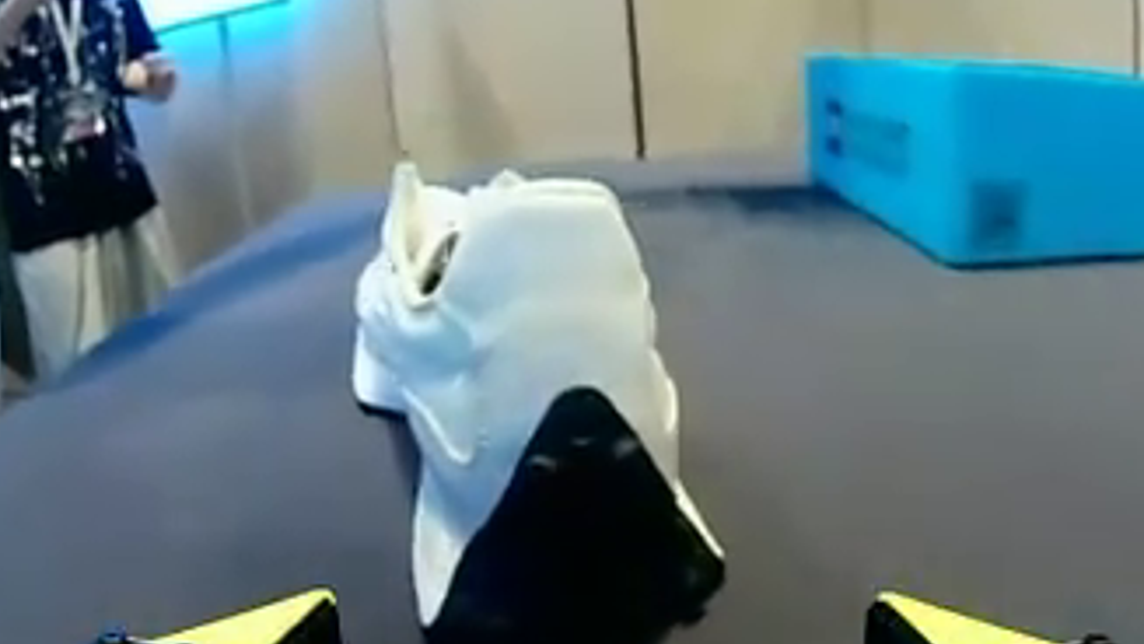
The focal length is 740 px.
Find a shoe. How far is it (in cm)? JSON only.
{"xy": [502, 292], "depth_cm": 16.4}
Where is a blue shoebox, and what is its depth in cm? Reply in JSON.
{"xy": [998, 162], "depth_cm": 44.8}
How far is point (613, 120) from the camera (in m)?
1.734
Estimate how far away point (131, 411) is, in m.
0.357
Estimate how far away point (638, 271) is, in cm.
17.4
